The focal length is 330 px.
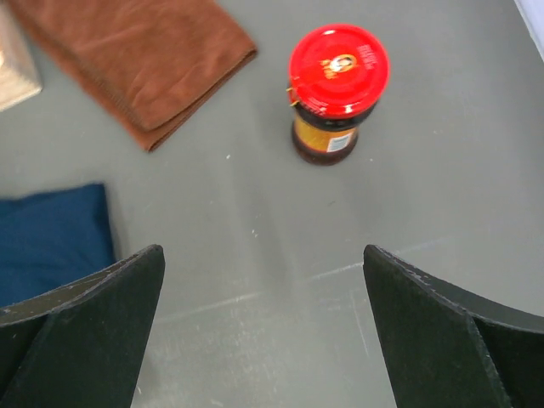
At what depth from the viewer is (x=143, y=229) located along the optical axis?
350 mm

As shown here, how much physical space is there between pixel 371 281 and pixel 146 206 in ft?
0.917

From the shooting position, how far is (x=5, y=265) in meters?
0.322

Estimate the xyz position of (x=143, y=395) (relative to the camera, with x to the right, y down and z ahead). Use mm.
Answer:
(-127, 186, 324)

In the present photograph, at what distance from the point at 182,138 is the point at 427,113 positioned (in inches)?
10.34

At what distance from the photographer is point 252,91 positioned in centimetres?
36.5

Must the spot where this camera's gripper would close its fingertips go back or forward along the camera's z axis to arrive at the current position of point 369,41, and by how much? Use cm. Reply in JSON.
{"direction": "forward", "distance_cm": 6.9}

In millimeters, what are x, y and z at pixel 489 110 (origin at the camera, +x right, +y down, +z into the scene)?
(226, -100, 342)

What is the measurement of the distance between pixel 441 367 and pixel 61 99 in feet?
1.456

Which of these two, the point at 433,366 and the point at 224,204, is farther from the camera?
the point at 224,204

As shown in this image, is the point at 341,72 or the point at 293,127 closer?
the point at 341,72

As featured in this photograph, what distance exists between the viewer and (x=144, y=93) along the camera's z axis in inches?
14.17

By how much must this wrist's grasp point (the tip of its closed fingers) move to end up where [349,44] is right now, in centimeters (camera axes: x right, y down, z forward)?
(5.5, -12.7, 6.9)

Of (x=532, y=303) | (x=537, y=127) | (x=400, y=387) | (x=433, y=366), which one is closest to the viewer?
(x=433, y=366)

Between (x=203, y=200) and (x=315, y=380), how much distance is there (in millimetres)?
209

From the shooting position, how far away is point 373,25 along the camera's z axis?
1.203 ft

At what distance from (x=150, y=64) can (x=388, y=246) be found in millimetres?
321

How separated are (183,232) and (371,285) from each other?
0.248 meters

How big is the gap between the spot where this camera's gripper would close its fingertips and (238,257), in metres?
0.194

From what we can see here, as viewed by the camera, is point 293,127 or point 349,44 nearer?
point 349,44

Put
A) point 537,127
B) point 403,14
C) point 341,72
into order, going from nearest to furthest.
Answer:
point 341,72 → point 537,127 → point 403,14

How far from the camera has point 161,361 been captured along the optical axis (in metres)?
0.328

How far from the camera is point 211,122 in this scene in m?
0.363

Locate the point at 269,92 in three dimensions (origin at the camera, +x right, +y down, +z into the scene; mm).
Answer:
(-2, -125, 363)

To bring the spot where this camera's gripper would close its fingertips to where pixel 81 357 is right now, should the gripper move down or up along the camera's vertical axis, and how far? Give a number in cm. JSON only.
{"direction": "down", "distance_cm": 1.8}

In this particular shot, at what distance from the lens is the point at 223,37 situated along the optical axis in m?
0.364

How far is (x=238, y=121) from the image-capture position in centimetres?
36.1
